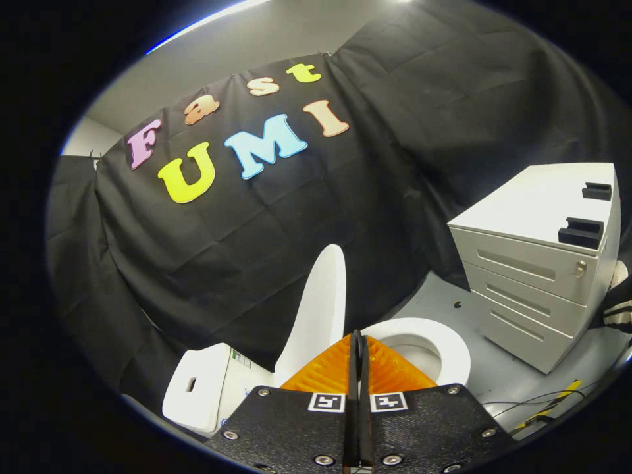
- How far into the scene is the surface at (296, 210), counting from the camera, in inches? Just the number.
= 39.1
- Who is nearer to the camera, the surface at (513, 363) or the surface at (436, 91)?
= surface at (513, 363)
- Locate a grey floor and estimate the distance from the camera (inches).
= (501, 368), 14.4in
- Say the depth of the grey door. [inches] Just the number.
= Grey door not visible.
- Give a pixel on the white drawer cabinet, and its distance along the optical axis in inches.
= (540, 263), 8.0in
